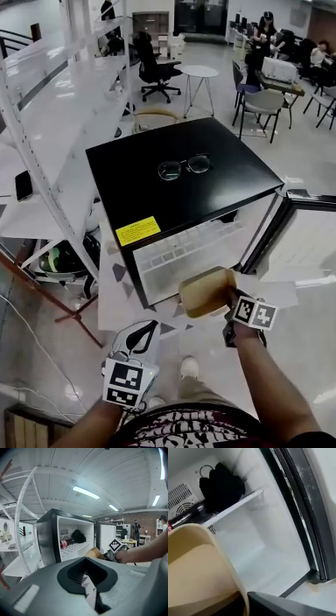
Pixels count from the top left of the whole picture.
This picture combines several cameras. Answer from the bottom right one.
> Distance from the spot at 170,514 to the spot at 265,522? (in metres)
It's about 0.294 metres.
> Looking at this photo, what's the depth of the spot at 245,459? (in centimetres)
It's 20.6 centimetres away.
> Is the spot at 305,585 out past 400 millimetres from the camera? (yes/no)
no
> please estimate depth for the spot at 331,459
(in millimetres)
129 millimetres from the camera.
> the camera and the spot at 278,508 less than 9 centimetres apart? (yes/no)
no
